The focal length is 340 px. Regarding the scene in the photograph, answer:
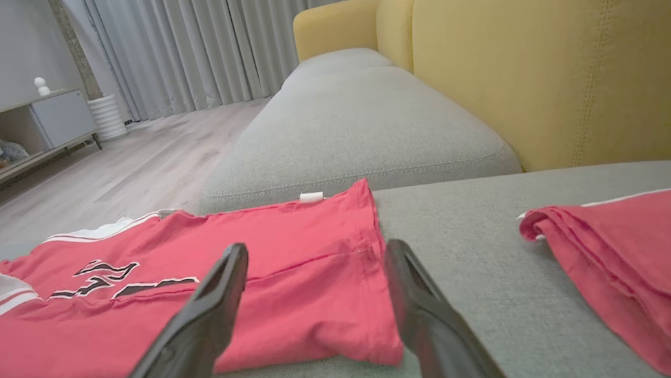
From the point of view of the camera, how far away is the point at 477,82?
2.526ft

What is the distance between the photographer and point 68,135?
238.7 cm

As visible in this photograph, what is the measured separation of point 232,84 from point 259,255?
364.6 cm

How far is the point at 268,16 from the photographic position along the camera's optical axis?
11.036 ft

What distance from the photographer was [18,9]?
2.496m

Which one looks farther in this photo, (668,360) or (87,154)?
(87,154)

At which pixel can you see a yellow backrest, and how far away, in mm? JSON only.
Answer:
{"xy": [559, 54], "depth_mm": 493}

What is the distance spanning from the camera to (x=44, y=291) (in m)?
0.281

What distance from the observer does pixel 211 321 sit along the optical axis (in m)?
0.076

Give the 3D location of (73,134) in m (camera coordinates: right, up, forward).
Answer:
(-1.958, 0.414, 2.426)

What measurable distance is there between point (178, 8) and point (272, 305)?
12.682ft

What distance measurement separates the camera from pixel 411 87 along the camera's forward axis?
95.2cm

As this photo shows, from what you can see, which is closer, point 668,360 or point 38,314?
point 668,360

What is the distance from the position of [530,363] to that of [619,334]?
52 mm

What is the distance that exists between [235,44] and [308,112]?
3.035 metres

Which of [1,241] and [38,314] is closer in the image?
[38,314]

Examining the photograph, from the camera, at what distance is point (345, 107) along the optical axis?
819mm

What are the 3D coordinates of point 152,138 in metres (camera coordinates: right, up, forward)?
(-1.513, 0.418, 2.753)
